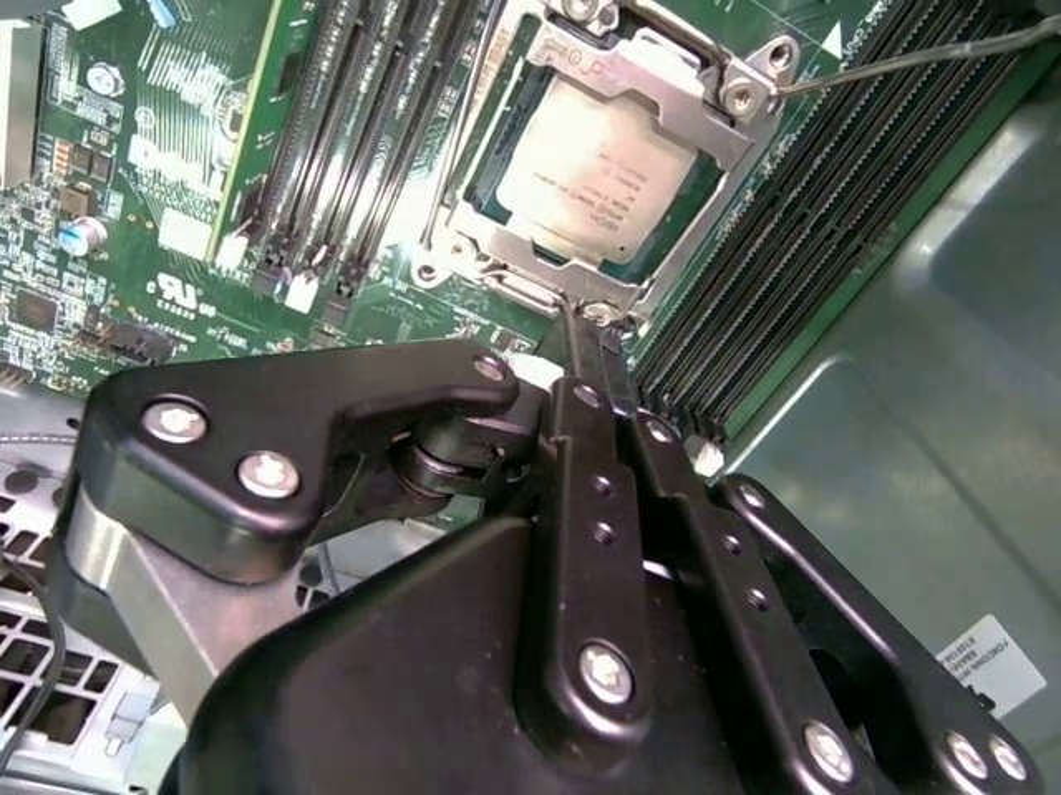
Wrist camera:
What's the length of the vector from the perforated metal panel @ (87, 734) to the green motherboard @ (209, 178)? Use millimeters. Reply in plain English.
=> In the real scene, the perforated metal panel @ (87, 734) and the green motherboard @ (209, 178) are separated by 173 mm, point to point.
